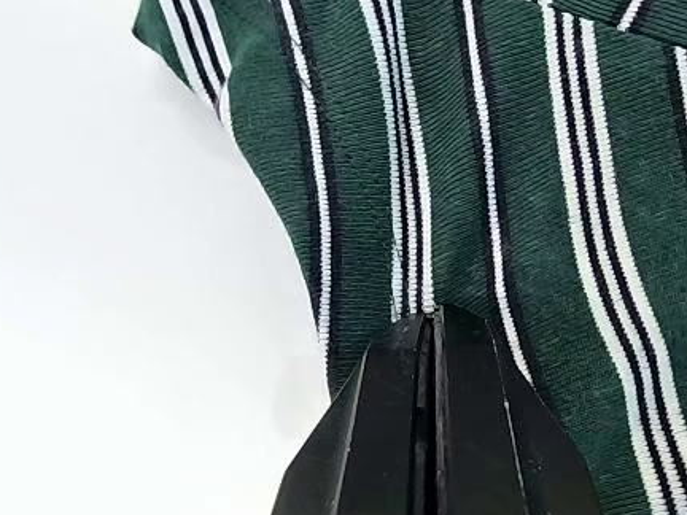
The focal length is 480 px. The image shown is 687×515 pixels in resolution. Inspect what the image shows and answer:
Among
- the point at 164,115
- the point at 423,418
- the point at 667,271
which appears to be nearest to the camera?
the point at 423,418

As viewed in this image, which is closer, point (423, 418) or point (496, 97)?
point (423, 418)

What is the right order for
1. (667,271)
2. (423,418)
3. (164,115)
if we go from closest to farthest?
(423,418) → (667,271) → (164,115)

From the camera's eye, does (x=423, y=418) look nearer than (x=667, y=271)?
Yes

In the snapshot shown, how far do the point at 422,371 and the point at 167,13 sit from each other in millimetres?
102

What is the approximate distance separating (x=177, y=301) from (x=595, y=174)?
9.6cm

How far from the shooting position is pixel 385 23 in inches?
4.20

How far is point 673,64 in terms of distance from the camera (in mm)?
96

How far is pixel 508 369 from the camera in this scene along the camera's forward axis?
67 mm

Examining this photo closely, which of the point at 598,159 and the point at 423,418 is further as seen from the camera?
the point at 598,159

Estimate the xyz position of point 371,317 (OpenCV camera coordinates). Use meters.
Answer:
(0.006, 0.012, 0.095)

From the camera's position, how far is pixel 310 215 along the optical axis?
10.2 centimetres

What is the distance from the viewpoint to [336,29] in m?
0.107

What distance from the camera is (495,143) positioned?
100 mm

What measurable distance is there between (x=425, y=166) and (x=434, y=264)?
0.021 meters

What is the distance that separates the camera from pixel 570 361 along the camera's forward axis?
0.291ft

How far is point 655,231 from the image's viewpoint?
9.1 centimetres

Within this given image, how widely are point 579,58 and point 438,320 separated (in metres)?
0.064

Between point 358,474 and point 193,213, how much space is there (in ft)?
0.266

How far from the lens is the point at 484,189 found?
98mm

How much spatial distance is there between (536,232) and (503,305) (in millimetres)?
17

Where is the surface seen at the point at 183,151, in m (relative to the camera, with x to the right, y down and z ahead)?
(-0.037, -0.024, 0.122)

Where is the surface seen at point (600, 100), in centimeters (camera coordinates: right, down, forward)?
(5.3, -3.2, 9.8)
